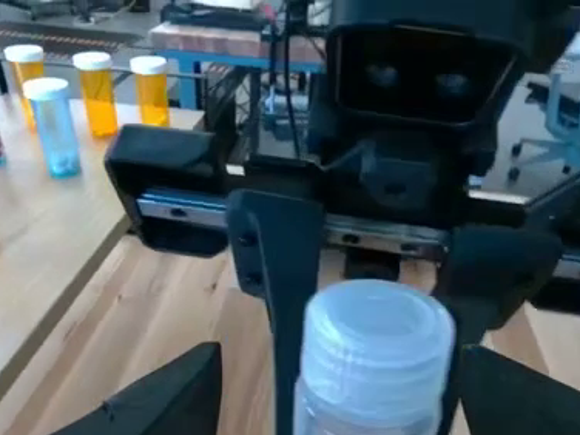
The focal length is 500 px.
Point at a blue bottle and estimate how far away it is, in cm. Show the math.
Location: (47, 90)
Edge pixels: (44, 77), (60, 176)
Size in pixels = √((60 − 44)² + (176 − 77)²) = 100 px
Actual size ≈ 6.4 cm
Depth = focal length × actual size ÷ size in pixels = 500 × 6.4 ÷ 100 = 32.0 cm
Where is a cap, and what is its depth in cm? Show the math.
Location: (380, 329)
Edge pixels: (304, 343), (449, 363)
Size in pixels = √((449 − 304)² + (363 − 343)²) = 146 px
Actual size ≈ 3.0 cm
Depth = focal length × actual size ÷ size in pixels = 500 × 3.0 ÷ 146 = 10.3 cm
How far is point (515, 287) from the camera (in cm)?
14.9
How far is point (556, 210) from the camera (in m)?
0.162
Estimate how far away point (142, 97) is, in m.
0.386
